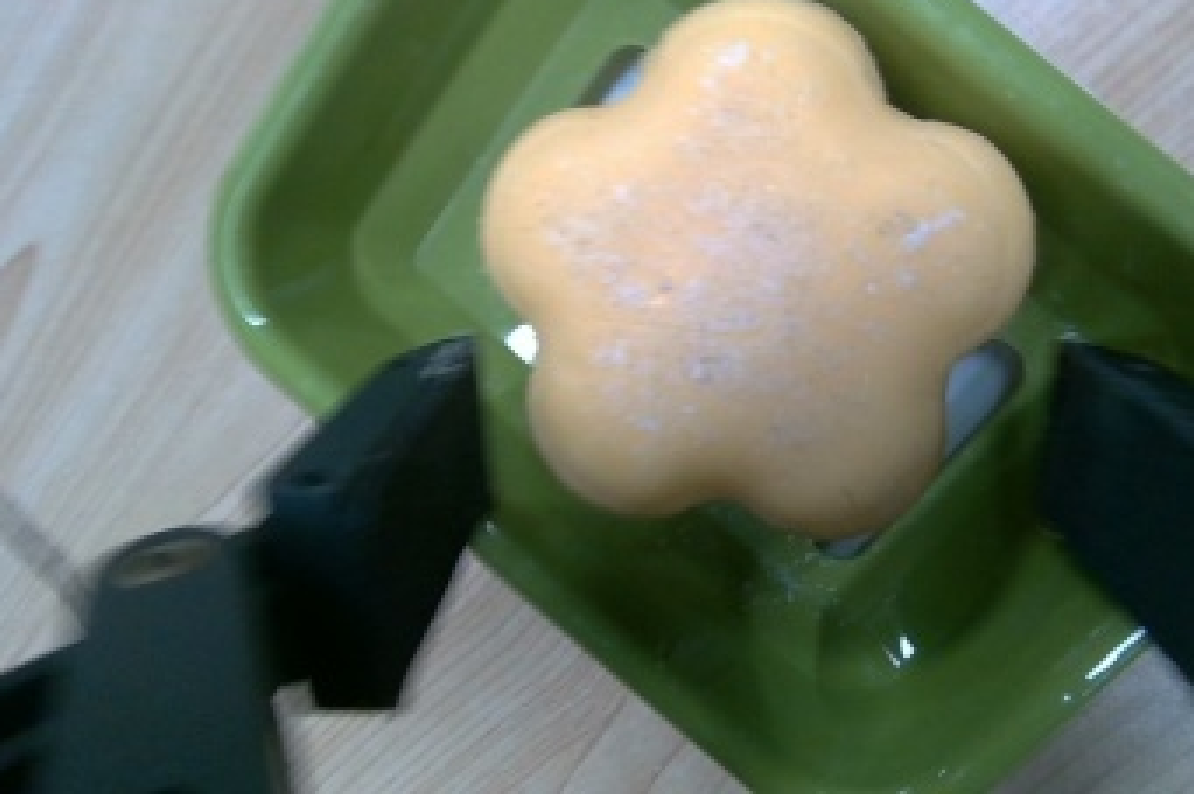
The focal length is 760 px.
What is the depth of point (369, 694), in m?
0.067
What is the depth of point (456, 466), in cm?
8.2
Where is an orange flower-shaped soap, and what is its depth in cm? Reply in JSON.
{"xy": [758, 243], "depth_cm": 8.3}
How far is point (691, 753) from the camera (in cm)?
14.2
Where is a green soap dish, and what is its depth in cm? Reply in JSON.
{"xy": [1153, 253], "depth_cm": 9.1}
